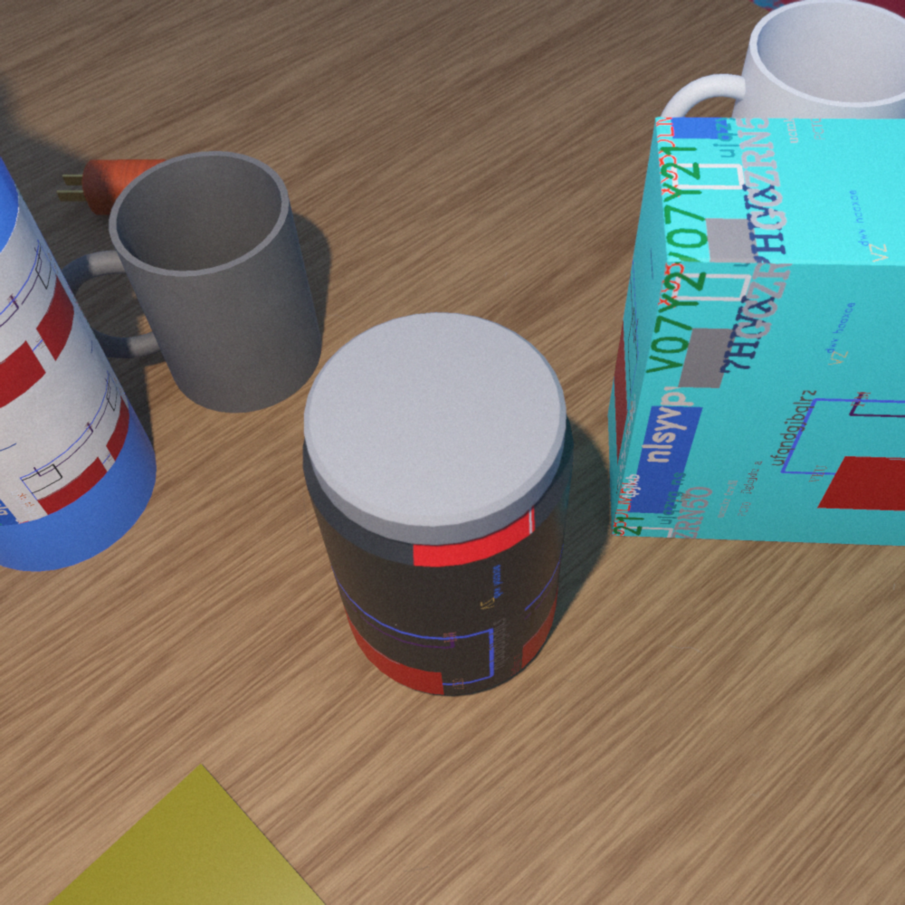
The range from the camera to the mug at (223, 311) is 40.5 centimetres.
Between the point at (483, 826) and the jar at (442, 496), the one lying at greater depth is the point at (483, 826).
Measured from the camera, the point at (839, 447) is 35.3 centimetres away.
The picture puts the point at (863, 456) at a depth of 35.7 centimetres.
From the camera's viewpoint, the closer of the point at (656, 198) and the point at (873, 0) is the point at (656, 198).
The camera's distance to the point at (836, 524) comes out to 39.9 centimetres.
From where the picture was taken, the point at (134, 423) is about 42.1 centimetres away.
